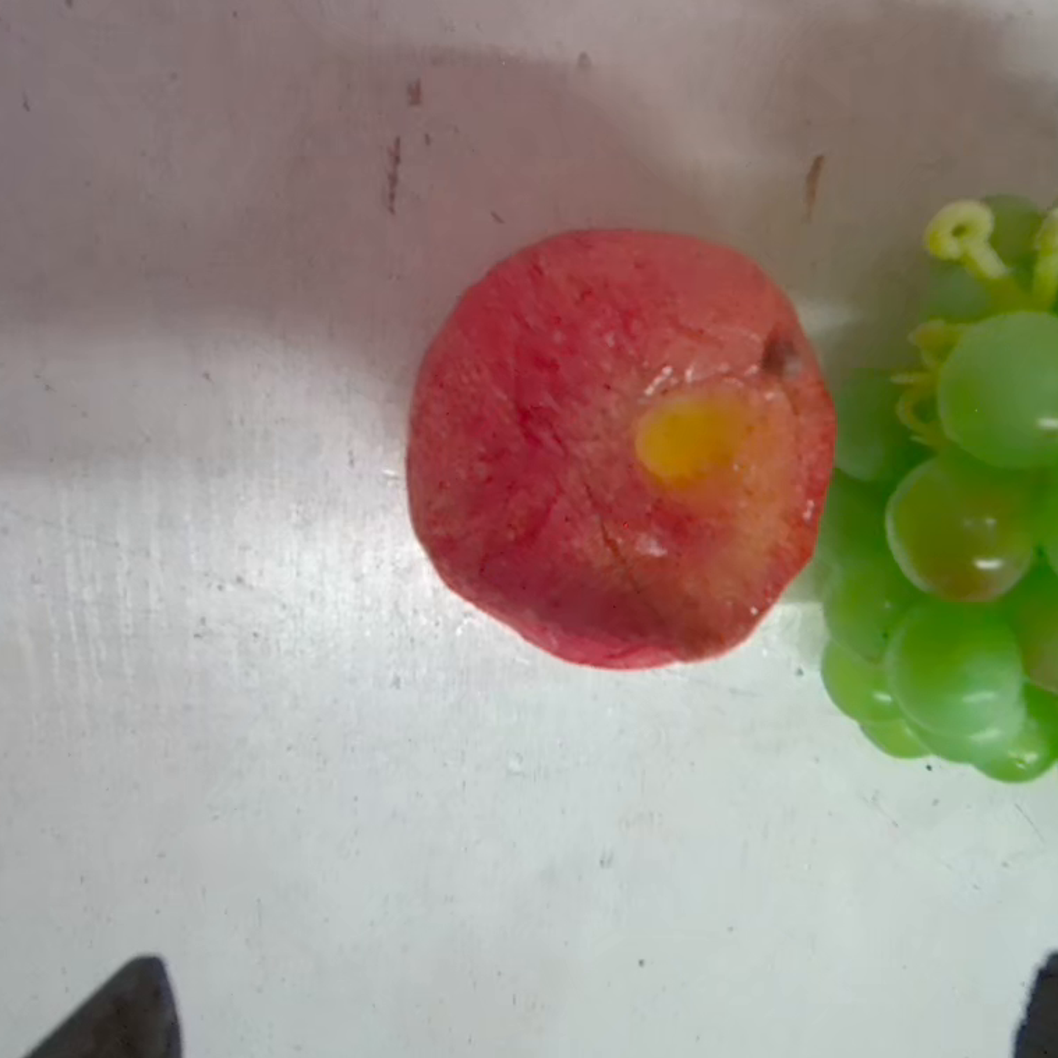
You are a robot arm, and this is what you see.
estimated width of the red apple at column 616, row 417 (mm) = 54
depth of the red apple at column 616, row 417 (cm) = 11.1
